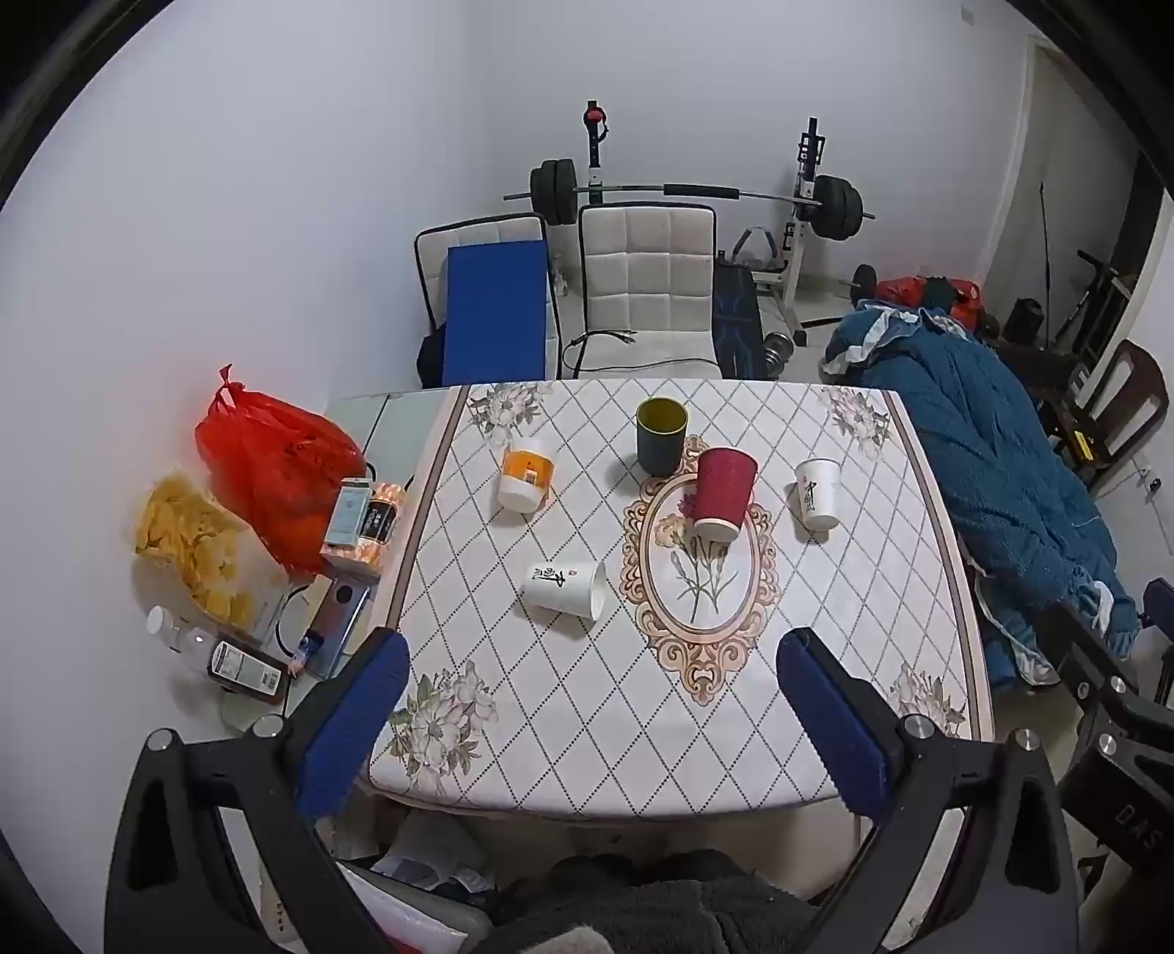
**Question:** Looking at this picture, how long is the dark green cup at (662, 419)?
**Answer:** 0.114m

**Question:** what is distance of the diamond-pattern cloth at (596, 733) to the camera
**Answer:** 0.466m

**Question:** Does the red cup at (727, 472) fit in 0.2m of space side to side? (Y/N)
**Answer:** Y

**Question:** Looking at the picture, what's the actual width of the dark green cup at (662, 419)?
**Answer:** 0.064m

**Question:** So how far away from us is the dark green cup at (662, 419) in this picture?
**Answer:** 0.616m

